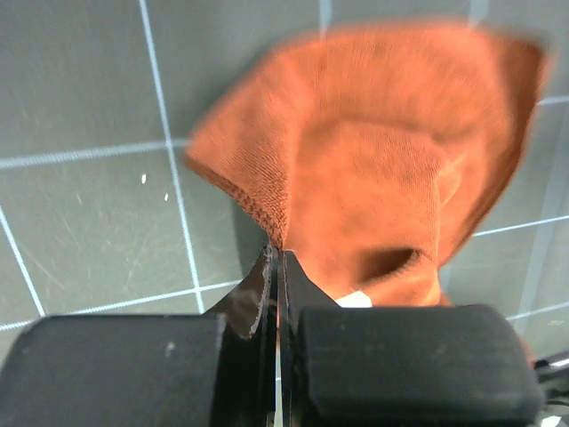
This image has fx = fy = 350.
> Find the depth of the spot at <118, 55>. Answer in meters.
Roughly 0.191 m.
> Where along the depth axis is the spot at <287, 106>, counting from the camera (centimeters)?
Roughly 20.4 cm.
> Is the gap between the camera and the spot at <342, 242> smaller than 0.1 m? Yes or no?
No.
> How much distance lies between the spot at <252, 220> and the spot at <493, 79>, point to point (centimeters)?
Roughly 19.5 cm.
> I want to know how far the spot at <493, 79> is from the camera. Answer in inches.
Roughly 9.5 in.
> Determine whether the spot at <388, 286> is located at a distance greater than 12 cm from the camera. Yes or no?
Yes.
